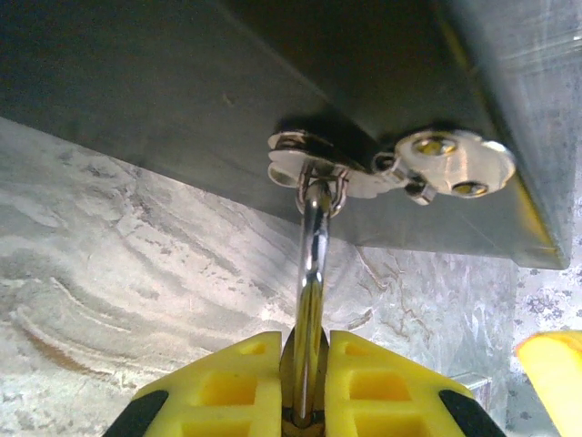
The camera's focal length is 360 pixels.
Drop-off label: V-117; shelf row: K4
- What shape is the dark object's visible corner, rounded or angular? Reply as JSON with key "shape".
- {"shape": "angular"}
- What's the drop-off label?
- The drop-off label is V-117.
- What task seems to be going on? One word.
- Unlatching
- Next: pixel [207, 305] or pixel [59, 355], which is closer to the camera?
- pixel [59, 355]
- In three-dimensional space, how far apart are pixel [237, 361] and pixel [59, 355]?
- 43 mm
- For pixel [179, 300] and pixel [336, 374], whose distance to the camera is larger?
- pixel [179, 300]
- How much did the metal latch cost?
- The photo can't show what the metal latch cost.
- Is the hasp at [309, 164] at less than 41 mm from the camera?
- no
